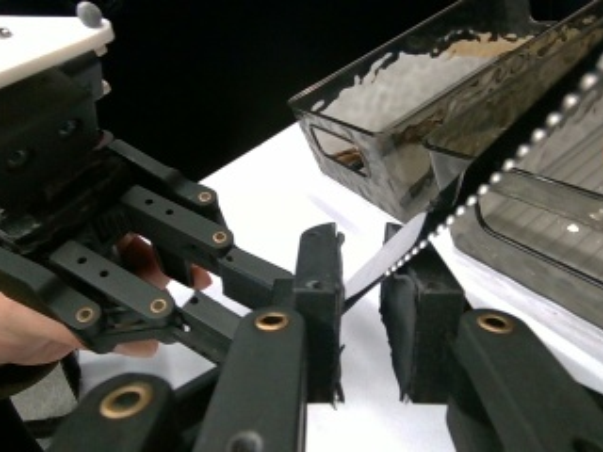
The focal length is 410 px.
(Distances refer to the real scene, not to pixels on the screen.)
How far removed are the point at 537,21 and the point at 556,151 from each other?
0.202m

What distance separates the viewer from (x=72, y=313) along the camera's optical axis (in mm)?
132

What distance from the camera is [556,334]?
0.187m

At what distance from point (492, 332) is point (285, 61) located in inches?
35.14

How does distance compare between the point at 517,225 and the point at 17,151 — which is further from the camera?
the point at 517,225

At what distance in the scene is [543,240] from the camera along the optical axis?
9.05 inches

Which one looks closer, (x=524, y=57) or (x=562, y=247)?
(x=562, y=247)

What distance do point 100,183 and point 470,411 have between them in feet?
0.499

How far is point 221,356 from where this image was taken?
0.141 m

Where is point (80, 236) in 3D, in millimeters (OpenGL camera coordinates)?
(-84, -4, -158)

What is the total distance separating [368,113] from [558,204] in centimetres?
27.3

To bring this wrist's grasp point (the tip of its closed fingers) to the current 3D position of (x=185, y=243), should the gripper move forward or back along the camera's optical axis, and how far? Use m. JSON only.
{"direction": "forward", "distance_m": 0.053}

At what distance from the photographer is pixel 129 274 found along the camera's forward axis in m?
0.143

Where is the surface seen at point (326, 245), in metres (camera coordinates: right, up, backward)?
(0.006, -0.004, -0.092)

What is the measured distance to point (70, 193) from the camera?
0.159 m

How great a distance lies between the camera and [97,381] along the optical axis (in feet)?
1.005

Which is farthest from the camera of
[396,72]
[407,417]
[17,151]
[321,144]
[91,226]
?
[396,72]

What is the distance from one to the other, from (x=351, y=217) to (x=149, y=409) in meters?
0.283

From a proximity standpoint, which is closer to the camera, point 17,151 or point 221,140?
point 17,151

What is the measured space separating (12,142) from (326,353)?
120mm

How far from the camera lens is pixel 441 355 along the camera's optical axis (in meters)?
0.076

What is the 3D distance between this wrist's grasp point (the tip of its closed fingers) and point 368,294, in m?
0.152

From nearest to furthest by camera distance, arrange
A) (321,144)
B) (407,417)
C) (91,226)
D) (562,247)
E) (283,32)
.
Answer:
(91,226) → (407,417) → (562,247) → (321,144) → (283,32)

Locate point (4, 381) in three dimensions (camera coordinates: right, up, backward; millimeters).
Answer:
(-177, -93, -248)

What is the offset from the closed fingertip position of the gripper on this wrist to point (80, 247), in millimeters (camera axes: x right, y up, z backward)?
(-94, 1, -39)

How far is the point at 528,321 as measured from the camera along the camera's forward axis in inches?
7.81

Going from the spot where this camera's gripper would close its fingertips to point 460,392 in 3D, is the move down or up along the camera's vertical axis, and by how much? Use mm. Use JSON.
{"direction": "down", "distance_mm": 20}
